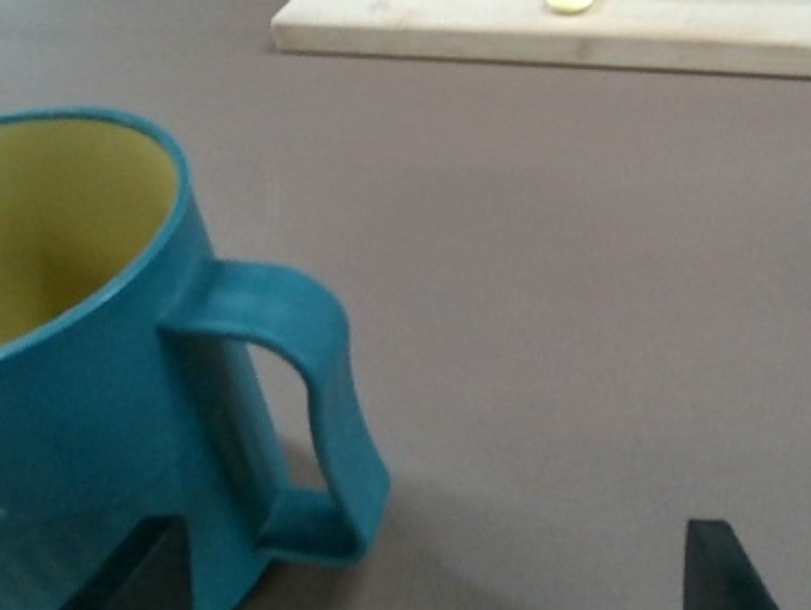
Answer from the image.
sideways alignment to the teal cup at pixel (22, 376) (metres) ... 0.060 left
